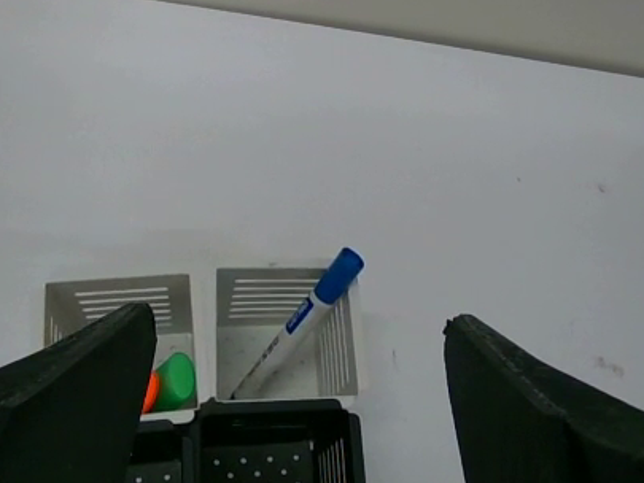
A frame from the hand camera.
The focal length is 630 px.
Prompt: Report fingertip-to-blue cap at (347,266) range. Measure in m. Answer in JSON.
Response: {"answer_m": 0.196}

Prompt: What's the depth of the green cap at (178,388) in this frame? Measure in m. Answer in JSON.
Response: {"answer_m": 0.319}

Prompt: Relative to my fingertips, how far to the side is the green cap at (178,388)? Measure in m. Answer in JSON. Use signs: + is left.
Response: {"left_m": 0.067}

